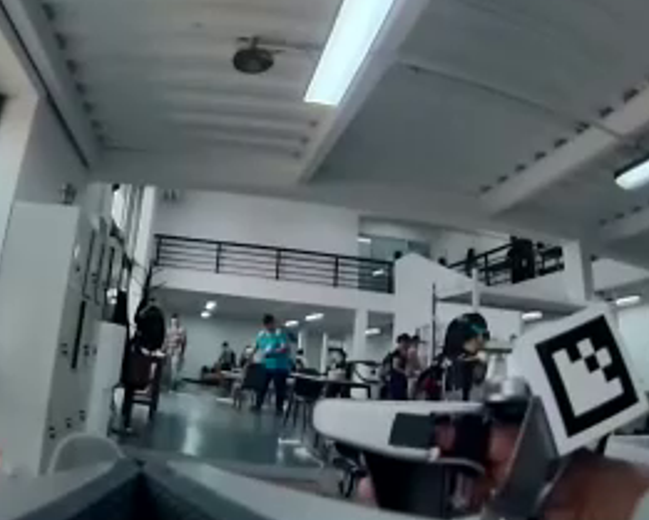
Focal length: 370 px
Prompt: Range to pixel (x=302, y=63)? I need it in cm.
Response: 222.1 cm

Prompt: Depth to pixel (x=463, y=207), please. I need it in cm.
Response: 397.4 cm

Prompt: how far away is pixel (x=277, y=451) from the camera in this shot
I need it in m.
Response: 3.433 m

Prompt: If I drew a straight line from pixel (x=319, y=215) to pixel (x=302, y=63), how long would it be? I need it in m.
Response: 2.860 m

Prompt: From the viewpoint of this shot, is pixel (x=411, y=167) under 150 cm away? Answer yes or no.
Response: no

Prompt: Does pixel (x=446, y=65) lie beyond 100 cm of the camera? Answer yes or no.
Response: yes

